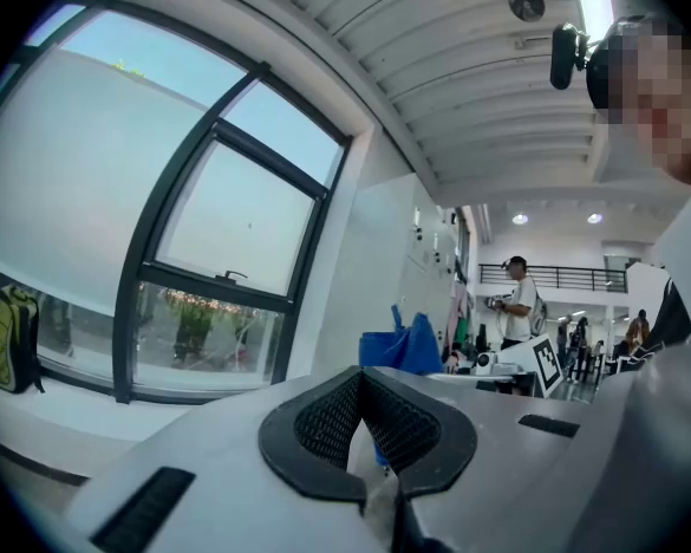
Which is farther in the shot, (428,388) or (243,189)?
(243,189)

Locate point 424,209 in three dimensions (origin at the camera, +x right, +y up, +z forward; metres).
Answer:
(0.430, 0.370, 0.894)

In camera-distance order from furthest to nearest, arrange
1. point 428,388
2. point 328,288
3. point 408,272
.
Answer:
point 328,288 > point 408,272 > point 428,388

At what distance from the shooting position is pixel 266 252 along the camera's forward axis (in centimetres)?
108.7

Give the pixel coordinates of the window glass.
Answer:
[210, 323]

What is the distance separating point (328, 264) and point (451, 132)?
184.1 cm

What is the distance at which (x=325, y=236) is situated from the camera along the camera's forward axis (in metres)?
1.22

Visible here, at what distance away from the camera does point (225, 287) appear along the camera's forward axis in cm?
87.5

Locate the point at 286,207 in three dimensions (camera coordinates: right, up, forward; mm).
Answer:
(-406, 473, 1159)

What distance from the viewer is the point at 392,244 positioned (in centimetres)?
80.6

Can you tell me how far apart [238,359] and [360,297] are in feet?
3.10

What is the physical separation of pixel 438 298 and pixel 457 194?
167.6cm

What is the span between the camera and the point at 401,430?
66mm

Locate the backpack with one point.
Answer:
(4, 340)

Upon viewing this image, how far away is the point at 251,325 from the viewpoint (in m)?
1.10

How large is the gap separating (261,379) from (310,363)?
1.707 ft

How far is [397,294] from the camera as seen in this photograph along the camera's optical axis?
71.8 cm

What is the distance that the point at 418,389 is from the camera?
3.05 inches

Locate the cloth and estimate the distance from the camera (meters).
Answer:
(399, 345), 0.156 meters
